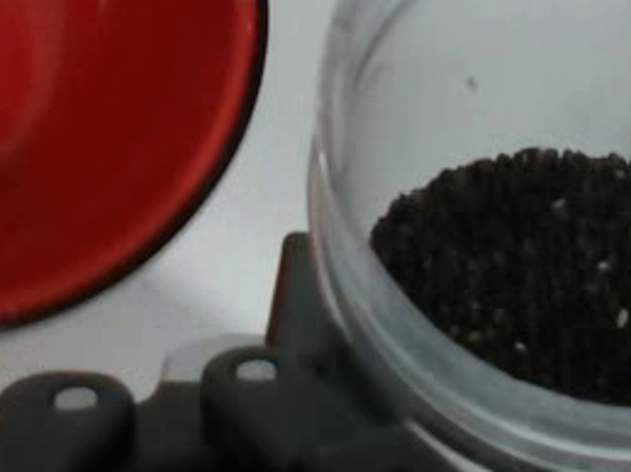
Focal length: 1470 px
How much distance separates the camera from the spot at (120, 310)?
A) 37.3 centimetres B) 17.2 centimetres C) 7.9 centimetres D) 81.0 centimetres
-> A)
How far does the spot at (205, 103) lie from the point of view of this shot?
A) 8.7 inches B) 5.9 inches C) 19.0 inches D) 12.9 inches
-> D)
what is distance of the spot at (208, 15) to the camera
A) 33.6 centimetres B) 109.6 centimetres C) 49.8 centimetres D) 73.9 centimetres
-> A)
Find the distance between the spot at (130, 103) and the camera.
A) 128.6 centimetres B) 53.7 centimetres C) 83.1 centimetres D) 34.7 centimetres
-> D)
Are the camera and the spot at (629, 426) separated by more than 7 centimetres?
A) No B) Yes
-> B)
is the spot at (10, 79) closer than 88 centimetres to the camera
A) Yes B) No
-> A)
